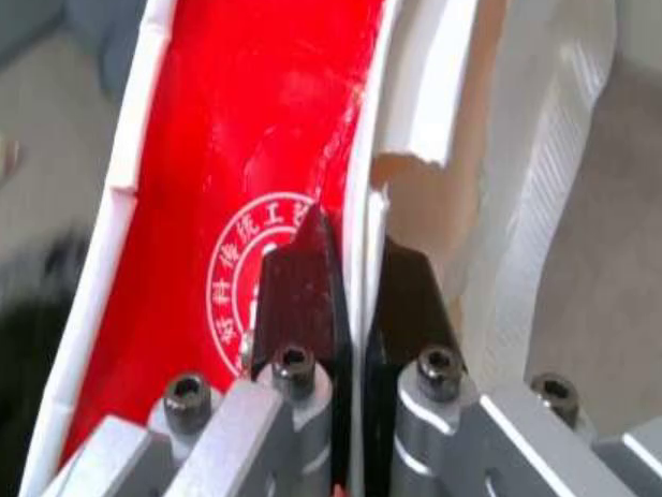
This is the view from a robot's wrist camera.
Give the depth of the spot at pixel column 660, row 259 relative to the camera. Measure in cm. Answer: Approximately 78.9 cm.
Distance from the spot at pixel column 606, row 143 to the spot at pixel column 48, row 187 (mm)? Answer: Approximately 1185 mm.
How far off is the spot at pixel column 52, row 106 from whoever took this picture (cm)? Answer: Approximately 141.0 cm.
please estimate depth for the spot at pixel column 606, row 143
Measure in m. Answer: Approximately 0.922 m.
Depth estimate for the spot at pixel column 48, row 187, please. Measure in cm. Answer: Approximately 120.7 cm.
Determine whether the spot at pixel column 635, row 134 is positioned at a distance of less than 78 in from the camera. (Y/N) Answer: Y.
